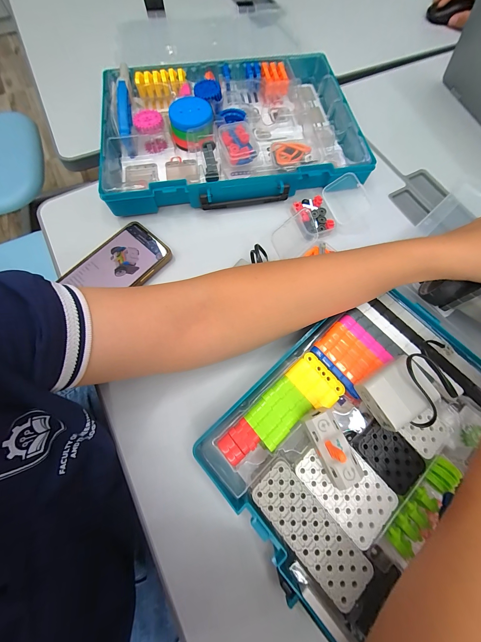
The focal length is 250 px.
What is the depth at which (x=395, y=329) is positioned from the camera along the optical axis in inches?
9.82

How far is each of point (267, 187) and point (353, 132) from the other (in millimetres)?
146

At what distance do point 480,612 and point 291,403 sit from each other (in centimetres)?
14.4

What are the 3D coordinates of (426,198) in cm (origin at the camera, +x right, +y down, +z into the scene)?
(28.3, -18.7, 35.3)

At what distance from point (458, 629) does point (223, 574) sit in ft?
0.563

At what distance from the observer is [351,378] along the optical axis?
23.8 cm

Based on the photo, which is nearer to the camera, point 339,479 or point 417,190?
point 339,479

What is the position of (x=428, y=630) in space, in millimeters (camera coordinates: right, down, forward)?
(103, 168, 147)

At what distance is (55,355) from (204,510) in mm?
197

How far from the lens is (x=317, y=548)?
8.10 inches

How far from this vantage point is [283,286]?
222mm

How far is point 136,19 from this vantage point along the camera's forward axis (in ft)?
1.466

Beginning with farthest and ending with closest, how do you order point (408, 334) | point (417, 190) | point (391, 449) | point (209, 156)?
point (417, 190) → point (209, 156) → point (408, 334) → point (391, 449)

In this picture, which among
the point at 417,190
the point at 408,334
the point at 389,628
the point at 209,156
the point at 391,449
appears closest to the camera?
the point at 389,628

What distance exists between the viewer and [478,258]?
189 mm

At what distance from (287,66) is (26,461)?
22.61 inches

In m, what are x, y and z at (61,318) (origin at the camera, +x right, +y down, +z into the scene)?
(-0.121, -0.003, 0.171)

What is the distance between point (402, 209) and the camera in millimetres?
345

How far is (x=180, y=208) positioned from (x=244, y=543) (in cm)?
38.4

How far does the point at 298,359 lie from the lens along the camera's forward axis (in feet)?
0.806

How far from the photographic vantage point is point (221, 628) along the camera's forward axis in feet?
0.730

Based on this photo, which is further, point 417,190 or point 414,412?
point 417,190

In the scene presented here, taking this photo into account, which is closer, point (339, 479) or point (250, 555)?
point (339, 479)
